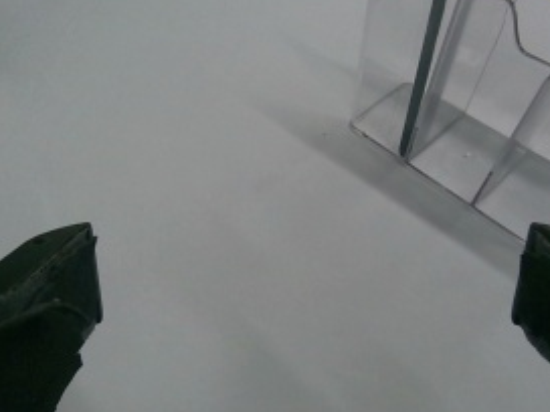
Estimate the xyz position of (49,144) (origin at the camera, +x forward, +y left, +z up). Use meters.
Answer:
(0.259, 0.134, 0.037)

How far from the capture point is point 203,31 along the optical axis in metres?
0.322

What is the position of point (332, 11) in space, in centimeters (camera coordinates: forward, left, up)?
(33.6, -4.3, 14.7)

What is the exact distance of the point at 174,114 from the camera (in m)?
0.272

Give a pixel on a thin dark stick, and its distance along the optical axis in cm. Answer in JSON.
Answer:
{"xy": [425, 63], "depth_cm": 19.6}

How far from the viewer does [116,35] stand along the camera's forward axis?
322 mm

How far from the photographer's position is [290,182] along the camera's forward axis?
239mm

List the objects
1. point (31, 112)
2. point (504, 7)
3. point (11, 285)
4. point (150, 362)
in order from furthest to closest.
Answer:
point (31, 112)
point (150, 362)
point (504, 7)
point (11, 285)

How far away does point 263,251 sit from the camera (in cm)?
21.5

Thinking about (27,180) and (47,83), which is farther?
(47,83)

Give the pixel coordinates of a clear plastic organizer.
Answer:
(526, 110)

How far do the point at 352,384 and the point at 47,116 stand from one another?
0.237m

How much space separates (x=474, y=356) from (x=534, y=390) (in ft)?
0.082

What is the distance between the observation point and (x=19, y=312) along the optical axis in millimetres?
64

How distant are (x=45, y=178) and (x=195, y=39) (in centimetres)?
14.6

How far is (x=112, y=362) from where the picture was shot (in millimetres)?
184

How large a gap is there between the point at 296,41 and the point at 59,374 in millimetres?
286

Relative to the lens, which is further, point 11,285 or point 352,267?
point 352,267

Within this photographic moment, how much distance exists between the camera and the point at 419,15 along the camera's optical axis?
18.3 centimetres
